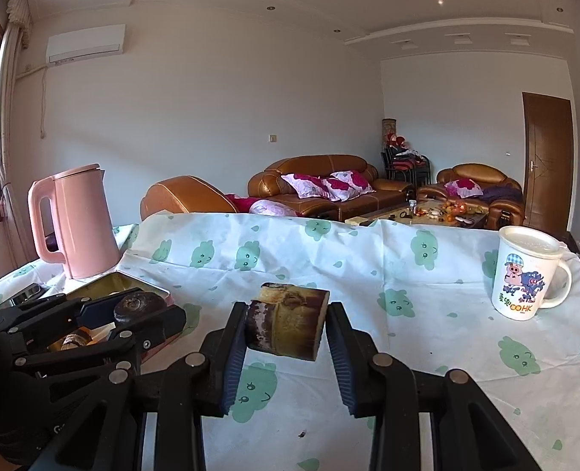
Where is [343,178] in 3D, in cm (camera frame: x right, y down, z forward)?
(65.1, -69.0, 306.7)

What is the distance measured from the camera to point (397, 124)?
419.8cm

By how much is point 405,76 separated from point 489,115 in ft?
5.46

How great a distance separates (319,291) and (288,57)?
3637 mm

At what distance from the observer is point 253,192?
280.7cm

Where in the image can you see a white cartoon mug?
[526, 273]

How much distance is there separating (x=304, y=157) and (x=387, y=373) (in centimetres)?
323.1

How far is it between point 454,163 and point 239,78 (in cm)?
345.6

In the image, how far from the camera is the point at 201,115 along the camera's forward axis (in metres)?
2.39

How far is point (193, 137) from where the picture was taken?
2399mm

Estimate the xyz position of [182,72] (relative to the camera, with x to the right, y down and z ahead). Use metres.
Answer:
(-1.089, -1.678, 2.130)

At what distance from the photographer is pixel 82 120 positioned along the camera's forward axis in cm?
163.7

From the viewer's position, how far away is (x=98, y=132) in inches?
69.86

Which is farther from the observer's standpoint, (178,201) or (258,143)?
(258,143)

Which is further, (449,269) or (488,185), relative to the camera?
(488,185)

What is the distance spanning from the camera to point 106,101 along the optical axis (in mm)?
1741

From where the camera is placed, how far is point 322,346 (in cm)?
23.9

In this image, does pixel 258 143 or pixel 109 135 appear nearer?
pixel 109 135
